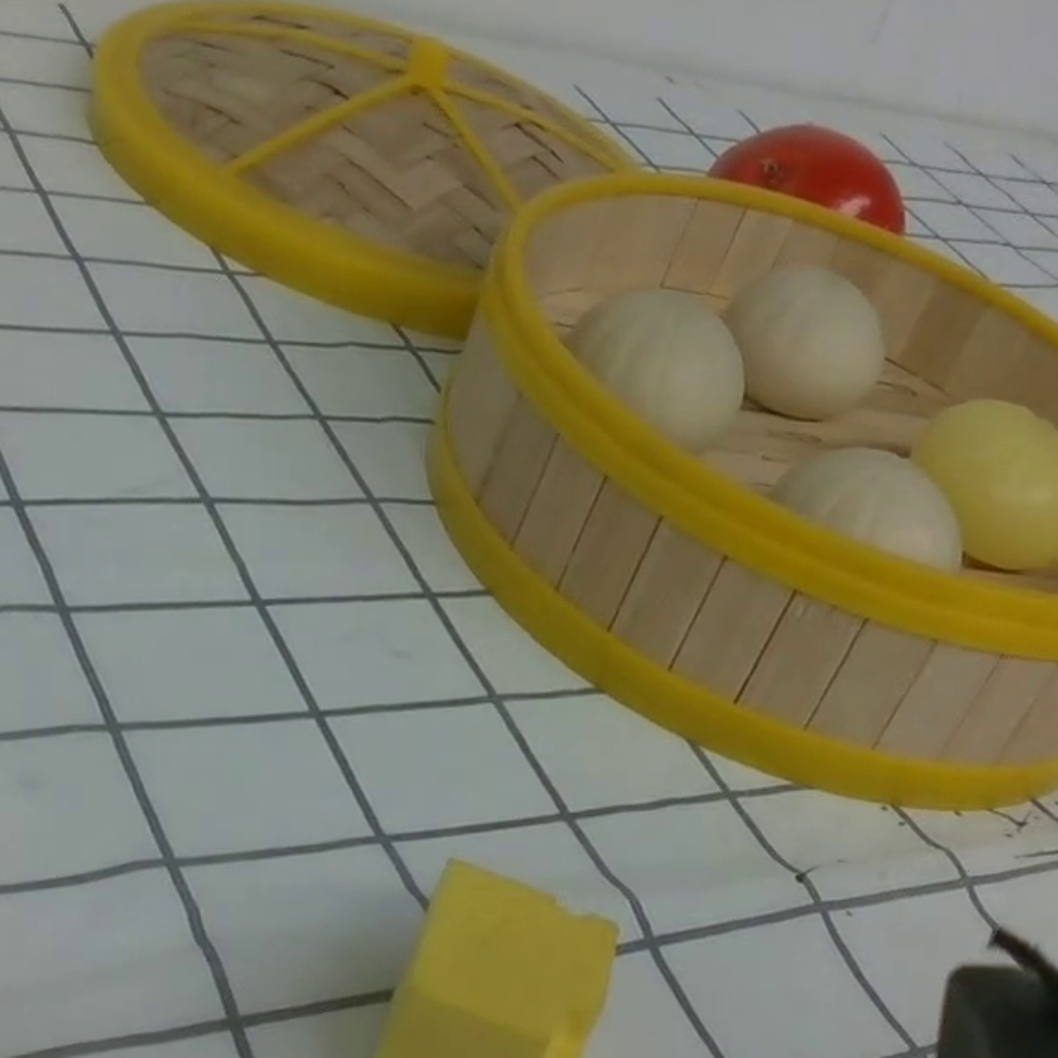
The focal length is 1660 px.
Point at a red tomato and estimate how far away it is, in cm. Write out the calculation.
Location: (802, 159)
Opposite edges: (740, 143), (900, 192)
Size in pixels = sqrt((900 - 740)^2 + (192 - 143)^2) = 167 px
Physical size ≈ 5.9 cm
Distance = focal length * physical size / size in pixels = 1660 * 5.9 / 167 = 58.6 cm
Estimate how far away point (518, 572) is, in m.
0.43
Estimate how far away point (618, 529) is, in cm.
40.3
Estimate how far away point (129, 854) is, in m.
0.33
